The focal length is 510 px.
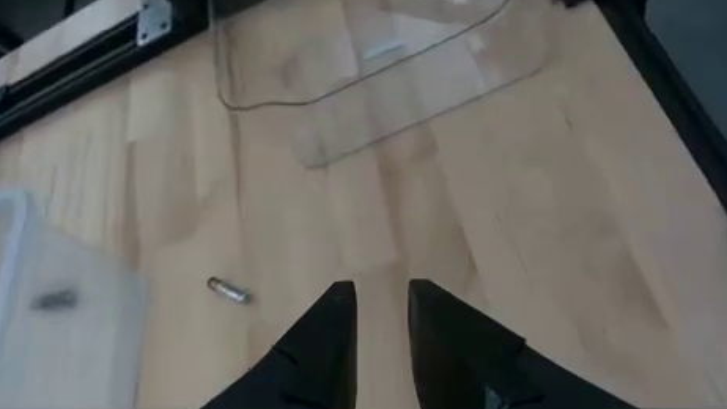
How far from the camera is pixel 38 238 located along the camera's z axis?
0.34 meters

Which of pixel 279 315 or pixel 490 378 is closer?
pixel 490 378

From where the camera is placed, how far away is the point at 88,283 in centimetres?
47.4

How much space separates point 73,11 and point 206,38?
2315mm

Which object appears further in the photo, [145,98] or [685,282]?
[145,98]

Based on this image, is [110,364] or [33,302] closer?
[33,302]

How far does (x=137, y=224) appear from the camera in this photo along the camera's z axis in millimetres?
497

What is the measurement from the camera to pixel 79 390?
426 mm

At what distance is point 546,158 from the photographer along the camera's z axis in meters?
0.37

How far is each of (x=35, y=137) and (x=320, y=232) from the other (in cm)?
46.2

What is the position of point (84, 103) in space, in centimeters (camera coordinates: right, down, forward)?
(-35.5, -12.9, 62.4)

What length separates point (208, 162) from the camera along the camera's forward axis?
0.50m

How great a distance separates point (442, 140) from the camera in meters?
0.41

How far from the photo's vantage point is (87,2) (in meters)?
2.38

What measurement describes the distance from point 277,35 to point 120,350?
34.9 centimetres

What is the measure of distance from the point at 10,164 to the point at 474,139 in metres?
0.59

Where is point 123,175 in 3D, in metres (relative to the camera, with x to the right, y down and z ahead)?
(-0.261, -0.032, 0.536)

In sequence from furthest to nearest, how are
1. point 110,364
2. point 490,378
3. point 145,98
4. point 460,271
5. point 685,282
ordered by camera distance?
point 145,98 → point 110,364 → point 460,271 → point 685,282 → point 490,378

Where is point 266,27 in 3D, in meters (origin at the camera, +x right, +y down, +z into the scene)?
(-0.106, -0.192, 0.552)

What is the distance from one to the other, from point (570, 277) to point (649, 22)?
8.16 inches

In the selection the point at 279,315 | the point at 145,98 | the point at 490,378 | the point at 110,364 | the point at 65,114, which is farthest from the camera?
the point at 65,114

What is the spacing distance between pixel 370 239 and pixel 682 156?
21.5 centimetres

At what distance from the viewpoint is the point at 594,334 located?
313 millimetres
